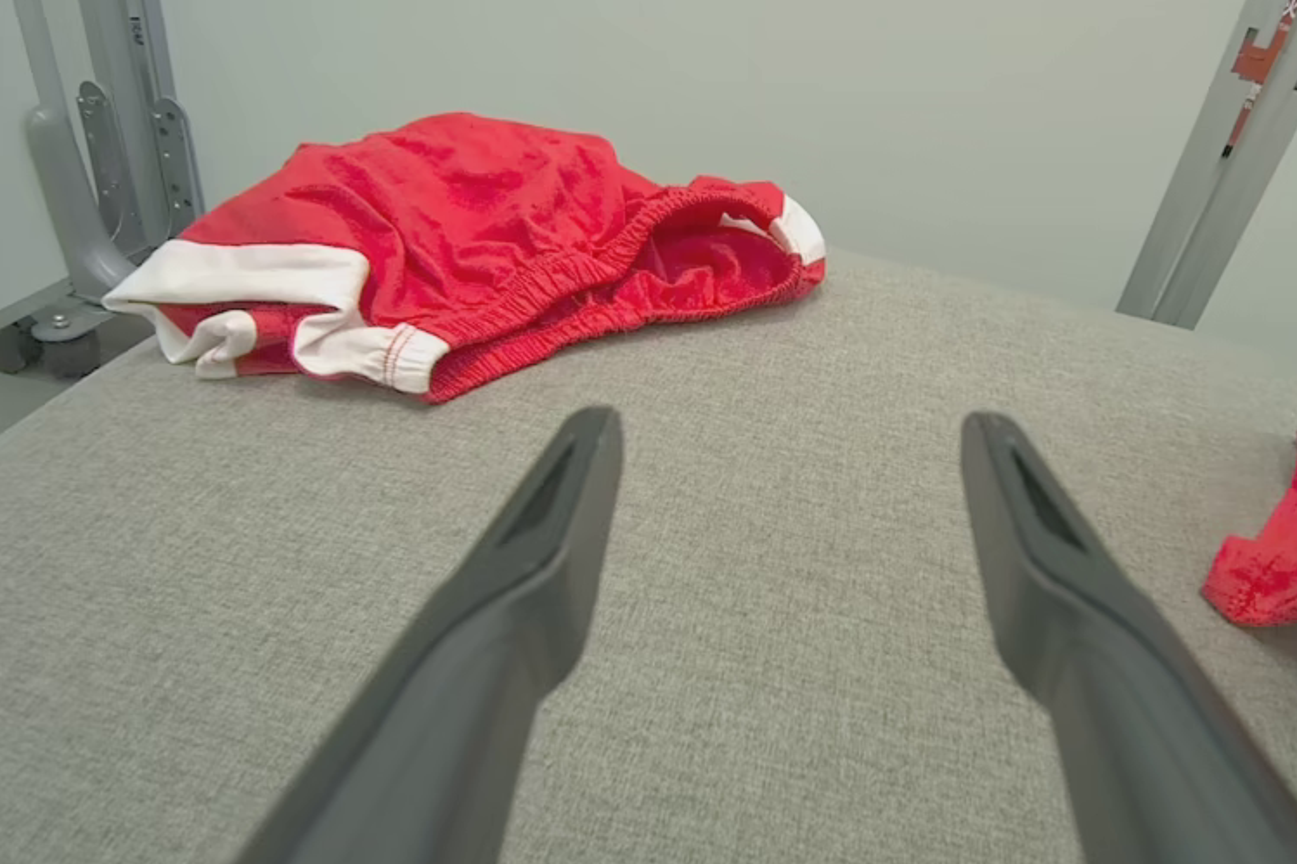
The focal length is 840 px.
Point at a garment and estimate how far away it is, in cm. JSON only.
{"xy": [445, 248], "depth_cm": 34.8}
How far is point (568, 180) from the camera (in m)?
0.385
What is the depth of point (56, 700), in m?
0.196
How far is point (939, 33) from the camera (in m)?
0.691
